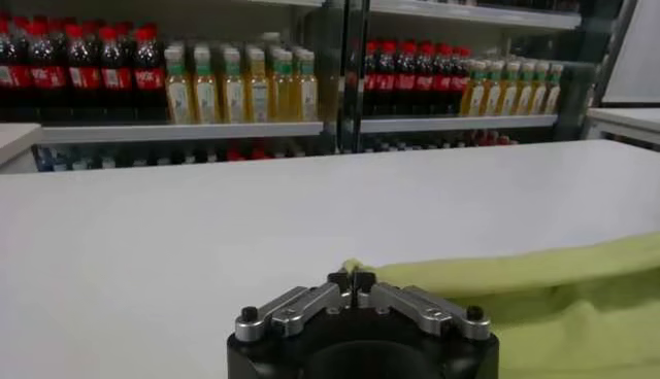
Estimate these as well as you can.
Let me know the depth of the cloth @ (537,298). (in mm) A rough figure will do. 266
ok so pixel (290,172) and pixel (264,104), which one is further away from the camera in this shot pixel (264,104)
What's nearer the camera in this picture, pixel (278,229) or pixel (63,66)? pixel (278,229)
Pixel (296,261) is how far from the camera in mm? A rough figure will do. 309
How much distance separates the camera from pixel (80,109) in mm? A rough figure will do. 864
So how far is the cloth @ (537,298) from pixel (63,66) in mm? A rough figure will do. 1058
Depth to pixel (529,321), please. (in mm) A rough figure will do. 251
